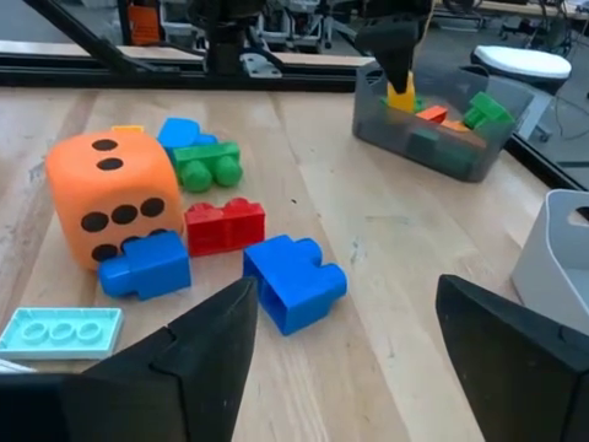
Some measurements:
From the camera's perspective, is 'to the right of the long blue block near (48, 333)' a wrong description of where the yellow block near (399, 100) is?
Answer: no
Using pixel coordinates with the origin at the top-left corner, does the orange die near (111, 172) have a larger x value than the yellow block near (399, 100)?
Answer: no
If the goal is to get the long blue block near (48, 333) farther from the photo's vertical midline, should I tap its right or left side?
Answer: right
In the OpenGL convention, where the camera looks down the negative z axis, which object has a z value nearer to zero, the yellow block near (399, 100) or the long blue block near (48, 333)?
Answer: the long blue block
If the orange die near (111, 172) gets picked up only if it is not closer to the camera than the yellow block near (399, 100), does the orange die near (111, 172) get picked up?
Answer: no
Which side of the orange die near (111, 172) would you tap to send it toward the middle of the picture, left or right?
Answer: left
